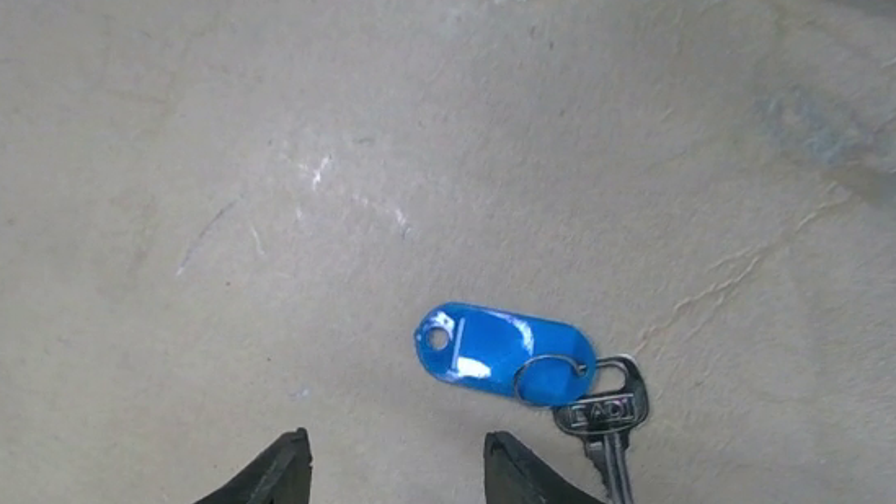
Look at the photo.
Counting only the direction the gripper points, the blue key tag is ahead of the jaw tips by four centimetres.
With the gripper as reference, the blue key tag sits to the right.
